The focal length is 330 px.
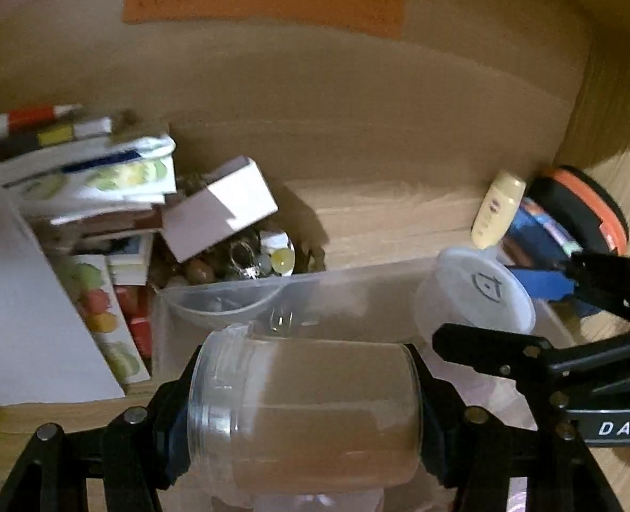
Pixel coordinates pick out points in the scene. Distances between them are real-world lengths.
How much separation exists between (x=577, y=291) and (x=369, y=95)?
213 millimetres

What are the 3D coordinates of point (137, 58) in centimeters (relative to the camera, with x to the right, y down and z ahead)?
(-11.8, -13.4, 16.7)

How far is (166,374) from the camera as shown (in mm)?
136

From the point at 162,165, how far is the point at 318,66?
0.143 meters

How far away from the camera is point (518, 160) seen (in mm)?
357

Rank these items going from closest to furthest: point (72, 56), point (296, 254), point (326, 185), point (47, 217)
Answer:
point (47, 217)
point (72, 56)
point (296, 254)
point (326, 185)

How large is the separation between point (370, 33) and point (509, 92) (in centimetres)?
18.8

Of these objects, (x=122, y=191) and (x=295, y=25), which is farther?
(x=295, y=25)

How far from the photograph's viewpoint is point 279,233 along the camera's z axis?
0.795ft

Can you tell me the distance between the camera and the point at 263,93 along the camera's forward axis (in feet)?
0.720

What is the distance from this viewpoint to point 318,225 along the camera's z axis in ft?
1.040

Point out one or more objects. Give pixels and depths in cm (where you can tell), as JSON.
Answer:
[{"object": "lid", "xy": [483, 290], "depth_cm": 15.1}, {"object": "clear plastic jar", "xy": [308, 409]}, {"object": "small white box", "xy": [222, 207], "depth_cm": 18.9}]

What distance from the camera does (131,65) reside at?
0.168 m

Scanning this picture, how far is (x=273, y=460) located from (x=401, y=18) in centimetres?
29.0

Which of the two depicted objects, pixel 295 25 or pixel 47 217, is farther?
pixel 295 25

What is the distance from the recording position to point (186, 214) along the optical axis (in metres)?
0.184

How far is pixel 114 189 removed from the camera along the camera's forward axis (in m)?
0.129

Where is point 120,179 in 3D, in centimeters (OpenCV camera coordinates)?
(-9.4, -3.8, 13.5)
